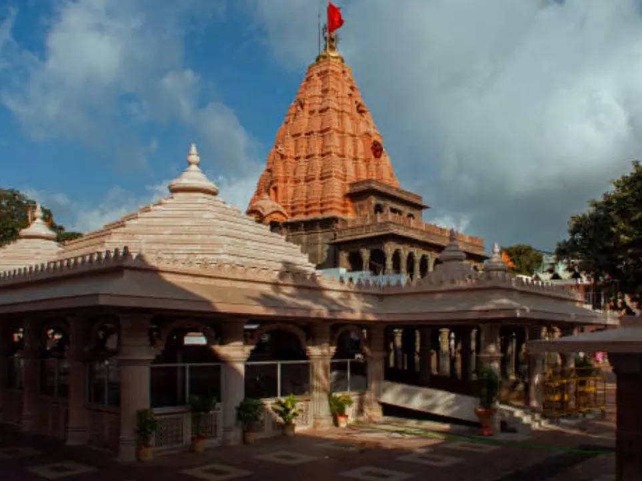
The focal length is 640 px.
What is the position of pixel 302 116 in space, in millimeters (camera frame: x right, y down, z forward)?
(-1499, -10265, 53268)

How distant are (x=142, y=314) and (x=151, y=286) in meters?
0.73

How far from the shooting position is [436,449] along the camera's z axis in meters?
15.6

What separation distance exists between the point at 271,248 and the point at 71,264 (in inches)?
229

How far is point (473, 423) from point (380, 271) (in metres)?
28.7

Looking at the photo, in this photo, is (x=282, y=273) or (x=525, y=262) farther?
(x=525, y=262)

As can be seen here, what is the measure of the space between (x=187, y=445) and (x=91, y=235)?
871cm

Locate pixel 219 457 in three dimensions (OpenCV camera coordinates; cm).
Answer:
(-237, 510, 1524)

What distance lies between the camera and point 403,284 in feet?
70.1

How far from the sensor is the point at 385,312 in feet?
65.5

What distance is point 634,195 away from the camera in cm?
2432

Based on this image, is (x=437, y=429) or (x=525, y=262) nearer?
(x=437, y=429)

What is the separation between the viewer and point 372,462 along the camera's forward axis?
14.3 m

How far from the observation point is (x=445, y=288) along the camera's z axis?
19980mm

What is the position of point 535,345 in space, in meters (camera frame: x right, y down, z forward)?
(2.75, 1.35, 8.08)

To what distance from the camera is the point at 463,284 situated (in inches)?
767

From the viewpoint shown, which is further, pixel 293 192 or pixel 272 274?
pixel 293 192

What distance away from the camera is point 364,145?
53.0 meters

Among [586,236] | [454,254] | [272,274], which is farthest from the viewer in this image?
[586,236]

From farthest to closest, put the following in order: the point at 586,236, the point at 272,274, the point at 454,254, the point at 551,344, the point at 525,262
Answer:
the point at 525,262
the point at 586,236
the point at 454,254
the point at 272,274
the point at 551,344

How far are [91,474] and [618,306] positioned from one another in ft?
83.8

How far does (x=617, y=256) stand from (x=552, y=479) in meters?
14.9

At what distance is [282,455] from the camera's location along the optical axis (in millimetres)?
15265
